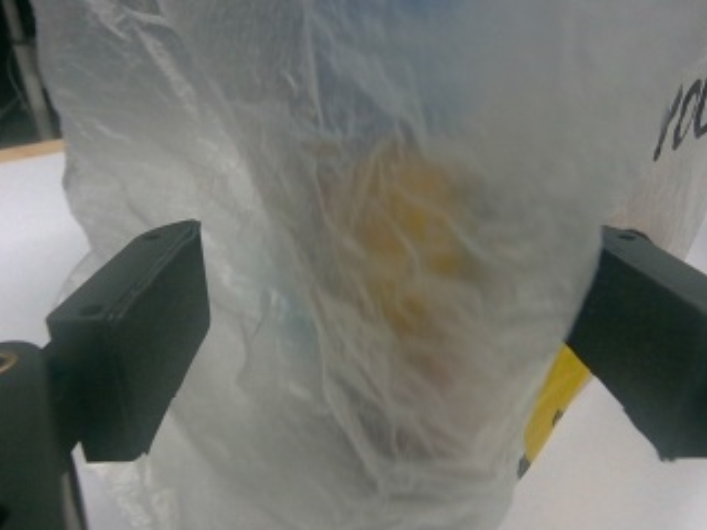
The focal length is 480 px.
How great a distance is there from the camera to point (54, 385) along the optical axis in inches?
2.61

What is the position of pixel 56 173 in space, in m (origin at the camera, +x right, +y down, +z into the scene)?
(-0.220, -0.068, 0.352)

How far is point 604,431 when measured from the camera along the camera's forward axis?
0.780ft

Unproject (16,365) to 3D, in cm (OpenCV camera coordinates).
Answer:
(-4.7, 1.4, 6.6)

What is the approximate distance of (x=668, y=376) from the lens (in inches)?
3.16

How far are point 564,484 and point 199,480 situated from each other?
0.156m

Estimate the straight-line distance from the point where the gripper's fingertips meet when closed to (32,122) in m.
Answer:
1.802

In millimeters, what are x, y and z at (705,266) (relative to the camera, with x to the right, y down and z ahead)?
(278, 1, 376)

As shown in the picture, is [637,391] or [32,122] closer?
[637,391]

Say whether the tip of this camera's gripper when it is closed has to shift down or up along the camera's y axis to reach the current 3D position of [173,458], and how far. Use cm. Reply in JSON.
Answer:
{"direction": "down", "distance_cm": 8.1}

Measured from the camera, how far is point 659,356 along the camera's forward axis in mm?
82

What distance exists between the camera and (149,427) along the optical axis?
80 mm

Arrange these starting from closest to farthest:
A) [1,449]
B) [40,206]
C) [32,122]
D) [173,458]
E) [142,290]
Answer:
[1,449]
[142,290]
[173,458]
[40,206]
[32,122]

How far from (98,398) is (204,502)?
132 millimetres

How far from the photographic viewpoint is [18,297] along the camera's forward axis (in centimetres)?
25.5

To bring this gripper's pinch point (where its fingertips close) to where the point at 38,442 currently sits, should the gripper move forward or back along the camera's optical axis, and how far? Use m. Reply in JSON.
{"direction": "back", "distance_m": 0.054}

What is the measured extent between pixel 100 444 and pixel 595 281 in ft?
0.311

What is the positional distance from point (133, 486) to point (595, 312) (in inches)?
6.93

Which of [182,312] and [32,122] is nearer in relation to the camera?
[182,312]

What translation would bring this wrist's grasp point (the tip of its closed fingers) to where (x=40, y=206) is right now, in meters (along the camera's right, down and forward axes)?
(-0.214, -0.035, 0.211)

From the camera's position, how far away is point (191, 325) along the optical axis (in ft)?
0.327

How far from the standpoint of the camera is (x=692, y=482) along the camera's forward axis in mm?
222

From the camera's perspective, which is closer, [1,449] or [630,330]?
[1,449]

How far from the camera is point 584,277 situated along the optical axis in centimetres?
9.9

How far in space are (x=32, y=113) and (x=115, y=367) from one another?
174.4 cm

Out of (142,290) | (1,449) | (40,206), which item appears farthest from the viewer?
(40,206)
